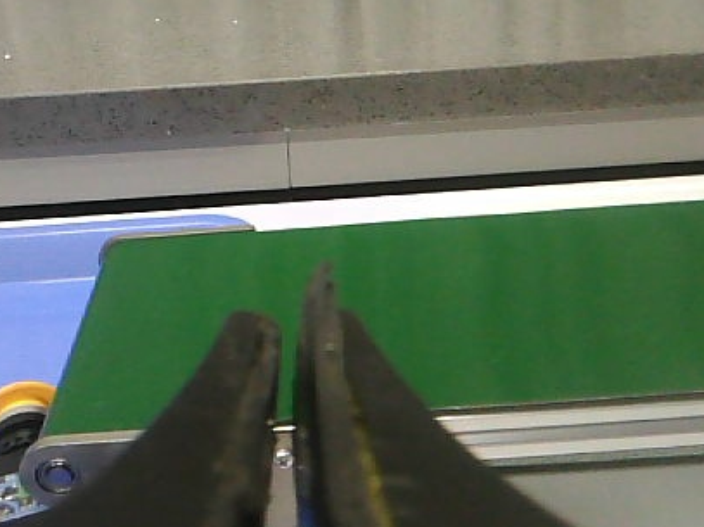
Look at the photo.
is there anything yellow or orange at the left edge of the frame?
Yes, there's a yellow-orange round part at the left edge.
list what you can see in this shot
I can see dark blurry gripper fingers, a green conveyor belt with a metal frame, a blue surface, a yellow-orange round part and a speckled grey slab edge at the back.
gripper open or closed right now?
The gripper looks closed, or very nearly so.
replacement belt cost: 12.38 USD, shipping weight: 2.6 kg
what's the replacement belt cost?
The replacement belt costs 12.38 USD.
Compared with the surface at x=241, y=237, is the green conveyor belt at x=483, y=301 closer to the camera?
yes
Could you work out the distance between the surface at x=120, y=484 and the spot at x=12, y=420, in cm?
approx. 32.2 cm
